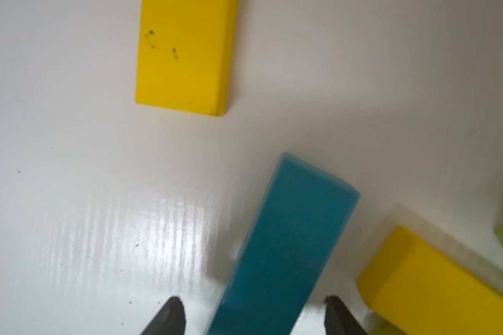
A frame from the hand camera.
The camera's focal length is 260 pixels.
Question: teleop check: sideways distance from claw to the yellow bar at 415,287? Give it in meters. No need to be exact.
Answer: 0.06 m to the right.

